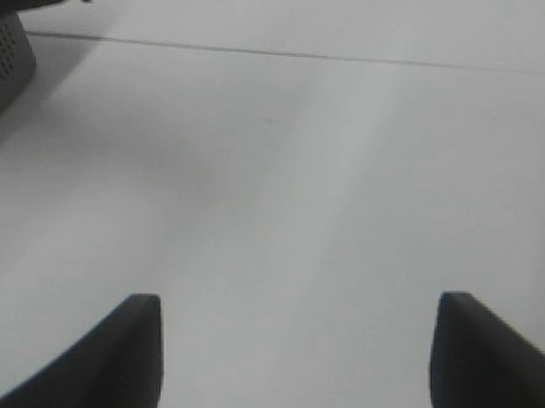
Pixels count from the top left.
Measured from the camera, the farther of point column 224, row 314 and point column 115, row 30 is point column 115, row 30.
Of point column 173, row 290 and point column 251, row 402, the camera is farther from point column 173, row 290.
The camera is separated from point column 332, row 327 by forty-five centimetres.
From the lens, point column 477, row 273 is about forty-six centimetres away.
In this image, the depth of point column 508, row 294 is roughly forty-four centimetres.
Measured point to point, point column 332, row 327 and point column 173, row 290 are thirteen centimetres apart.
